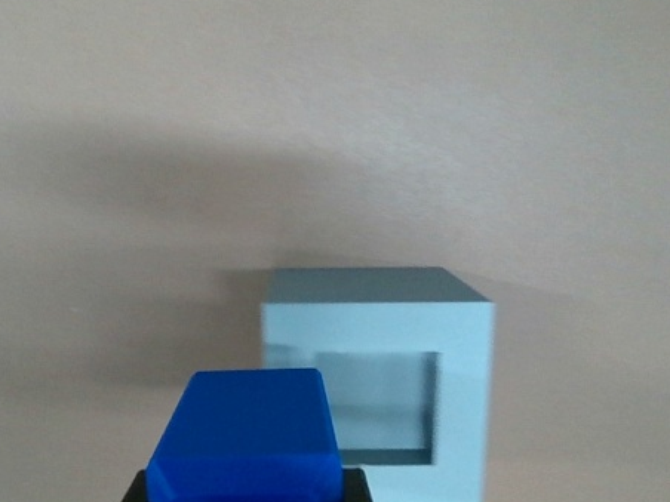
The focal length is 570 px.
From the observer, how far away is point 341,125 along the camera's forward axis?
0.295 metres

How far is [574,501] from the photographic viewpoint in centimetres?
33.0

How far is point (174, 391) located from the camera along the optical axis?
1.002 feet

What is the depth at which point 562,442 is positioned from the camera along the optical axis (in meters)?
0.325

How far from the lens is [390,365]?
9.40 inches

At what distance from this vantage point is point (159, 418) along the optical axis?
0.307 m

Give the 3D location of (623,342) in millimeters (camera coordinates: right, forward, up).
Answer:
(157, 321, -51)

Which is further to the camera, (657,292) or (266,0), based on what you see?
(657,292)

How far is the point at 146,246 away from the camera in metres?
0.295

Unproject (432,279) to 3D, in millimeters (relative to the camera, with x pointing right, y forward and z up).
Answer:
(46, 275, -14)

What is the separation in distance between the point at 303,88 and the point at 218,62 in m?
0.044

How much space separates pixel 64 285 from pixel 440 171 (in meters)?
0.207

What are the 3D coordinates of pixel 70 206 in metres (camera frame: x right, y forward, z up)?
(-0.138, 0.289, 0.023)

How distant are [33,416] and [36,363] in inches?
1.24

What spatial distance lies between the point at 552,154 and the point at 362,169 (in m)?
0.098

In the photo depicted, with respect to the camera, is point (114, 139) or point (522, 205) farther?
point (522, 205)

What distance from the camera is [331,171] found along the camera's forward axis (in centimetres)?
29.8

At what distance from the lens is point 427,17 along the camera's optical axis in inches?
11.51

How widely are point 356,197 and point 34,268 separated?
0.174 metres

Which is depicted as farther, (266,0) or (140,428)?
(140,428)

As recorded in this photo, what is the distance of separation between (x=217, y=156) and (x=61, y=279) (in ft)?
0.348
